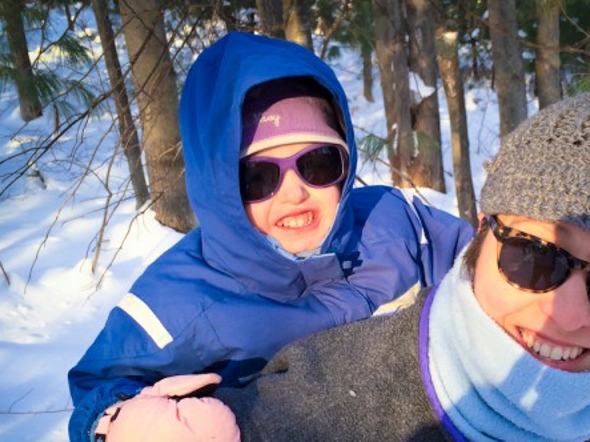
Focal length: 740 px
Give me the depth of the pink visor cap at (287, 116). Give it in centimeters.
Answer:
about 90 centimeters
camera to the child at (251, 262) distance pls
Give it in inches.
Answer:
about 34 inches
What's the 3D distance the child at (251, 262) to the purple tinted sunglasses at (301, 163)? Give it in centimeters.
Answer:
about 14 centimeters
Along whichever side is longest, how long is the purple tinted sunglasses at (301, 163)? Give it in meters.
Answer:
about 0.13 meters
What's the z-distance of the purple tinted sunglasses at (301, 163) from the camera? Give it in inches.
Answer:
about 35 inches
